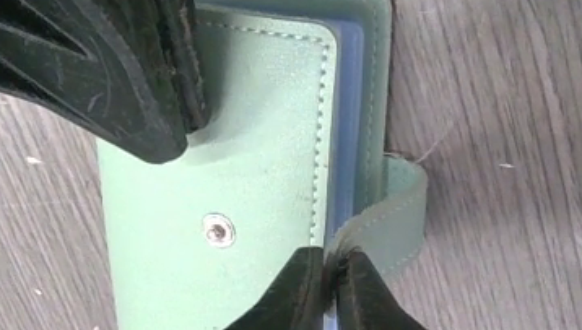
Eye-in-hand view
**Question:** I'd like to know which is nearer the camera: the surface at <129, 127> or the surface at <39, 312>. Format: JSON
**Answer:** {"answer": "surface at <129, 127>"}

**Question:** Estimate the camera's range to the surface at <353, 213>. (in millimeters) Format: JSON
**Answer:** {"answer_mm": 165}

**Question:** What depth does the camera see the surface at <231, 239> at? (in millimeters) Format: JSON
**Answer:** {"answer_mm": 166}

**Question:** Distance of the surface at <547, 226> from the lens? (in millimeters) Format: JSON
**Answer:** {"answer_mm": 171}

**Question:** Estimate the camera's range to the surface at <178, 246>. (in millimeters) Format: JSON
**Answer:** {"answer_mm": 173}

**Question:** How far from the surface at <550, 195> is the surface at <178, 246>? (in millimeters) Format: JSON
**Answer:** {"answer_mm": 92}

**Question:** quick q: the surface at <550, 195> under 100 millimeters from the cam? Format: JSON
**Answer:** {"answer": false}

